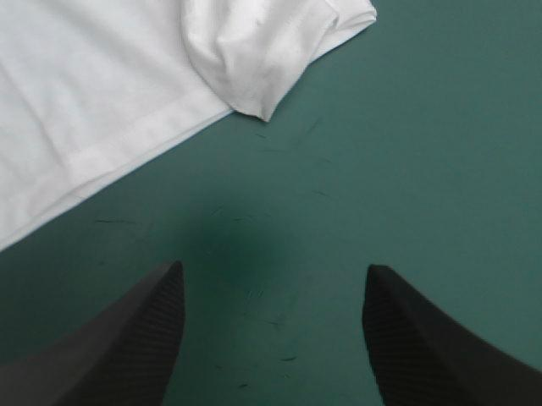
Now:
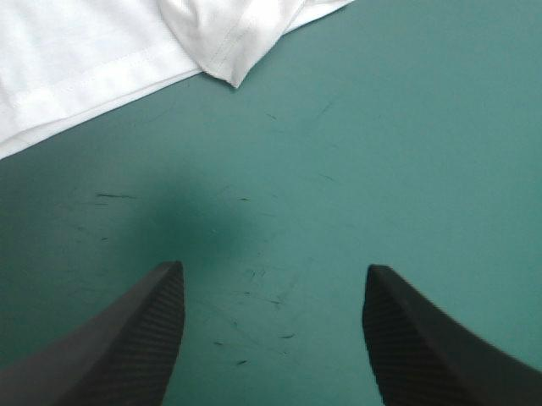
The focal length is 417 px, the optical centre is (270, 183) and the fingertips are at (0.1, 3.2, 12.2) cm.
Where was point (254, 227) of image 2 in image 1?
[255, 249]
